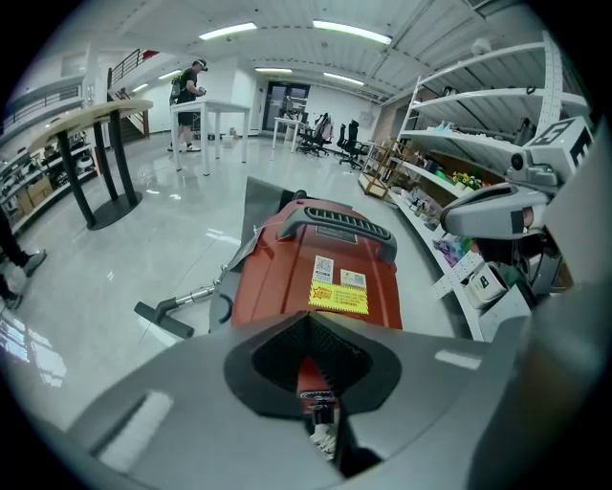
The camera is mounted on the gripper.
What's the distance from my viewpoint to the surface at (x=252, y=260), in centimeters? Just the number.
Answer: 15.7
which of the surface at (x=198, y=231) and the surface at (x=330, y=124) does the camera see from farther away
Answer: surface at (x=330, y=124)
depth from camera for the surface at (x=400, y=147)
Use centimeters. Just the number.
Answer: 171.7
